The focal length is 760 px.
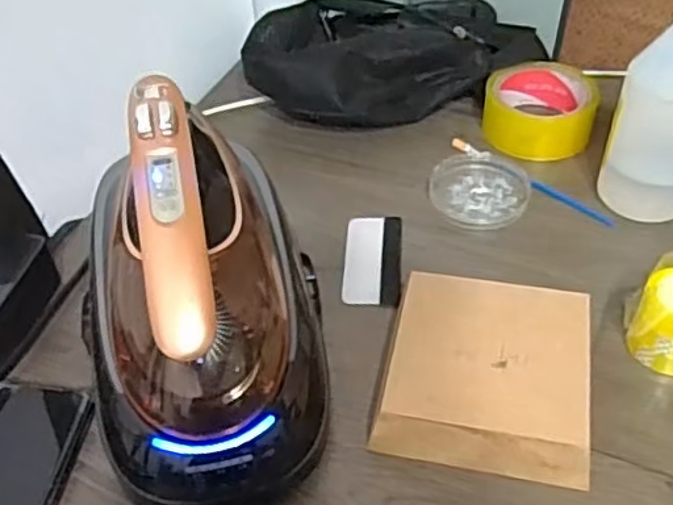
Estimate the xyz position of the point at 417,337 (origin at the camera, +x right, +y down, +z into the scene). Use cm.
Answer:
(5.5, 5.8, 52.0)

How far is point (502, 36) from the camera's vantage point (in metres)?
0.762

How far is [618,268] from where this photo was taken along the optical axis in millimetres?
605

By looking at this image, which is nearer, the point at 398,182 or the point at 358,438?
the point at 358,438

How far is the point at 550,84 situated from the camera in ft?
2.412

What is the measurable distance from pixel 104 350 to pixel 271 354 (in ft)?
0.362

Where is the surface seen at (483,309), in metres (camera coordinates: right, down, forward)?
(0.102, 0.040, 0.534)

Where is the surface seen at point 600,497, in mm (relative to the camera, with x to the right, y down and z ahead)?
(162, 151, 471)

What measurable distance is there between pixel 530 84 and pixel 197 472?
1.622 ft

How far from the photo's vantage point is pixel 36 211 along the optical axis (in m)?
0.647

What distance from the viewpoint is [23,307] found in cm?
56.9

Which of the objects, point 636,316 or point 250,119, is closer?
point 636,316

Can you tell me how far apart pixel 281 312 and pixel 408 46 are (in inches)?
13.74

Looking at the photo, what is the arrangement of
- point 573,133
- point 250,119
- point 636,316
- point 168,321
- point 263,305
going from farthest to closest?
point 250,119
point 573,133
point 636,316
point 263,305
point 168,321

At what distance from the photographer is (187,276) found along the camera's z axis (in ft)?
1.317

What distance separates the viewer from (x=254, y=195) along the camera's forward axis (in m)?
0.537

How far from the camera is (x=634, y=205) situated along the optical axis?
2.109 ft

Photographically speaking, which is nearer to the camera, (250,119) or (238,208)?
(238,208)

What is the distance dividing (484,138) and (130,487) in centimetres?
45.2

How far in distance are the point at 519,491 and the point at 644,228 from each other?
0.884ft

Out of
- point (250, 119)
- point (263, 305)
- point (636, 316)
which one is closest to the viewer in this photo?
point (263, 305)

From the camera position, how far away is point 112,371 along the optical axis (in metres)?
0.476

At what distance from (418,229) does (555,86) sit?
0.214 m
